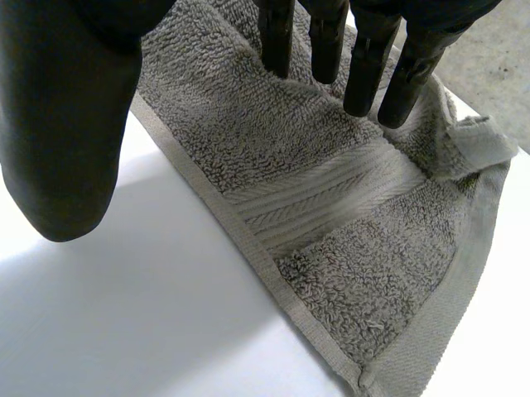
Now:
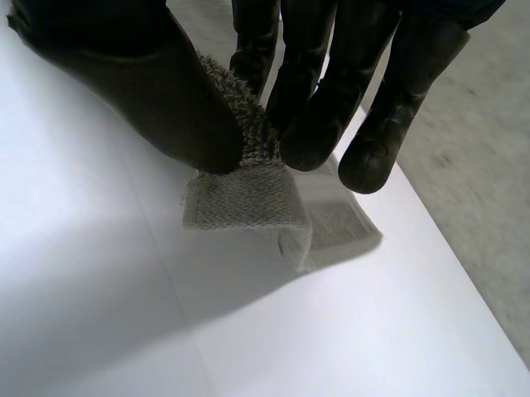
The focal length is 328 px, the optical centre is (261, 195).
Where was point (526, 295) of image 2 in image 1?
out of view
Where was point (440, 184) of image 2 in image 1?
[503, 98]
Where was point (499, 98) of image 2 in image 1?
out of view
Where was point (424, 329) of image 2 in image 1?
out of view
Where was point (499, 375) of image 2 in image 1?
out of view
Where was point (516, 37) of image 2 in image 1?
out of view
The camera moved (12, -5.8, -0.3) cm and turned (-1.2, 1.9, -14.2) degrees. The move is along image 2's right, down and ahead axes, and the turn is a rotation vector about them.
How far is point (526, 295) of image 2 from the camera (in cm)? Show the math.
Same point in image 1: out of view, so can't triangulate
Estimated depth ≈ 52.9 cm
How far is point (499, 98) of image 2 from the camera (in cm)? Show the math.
Same point in image 1: out of view, so can't triangulate
Estimated depth ≈ 52.1 cm
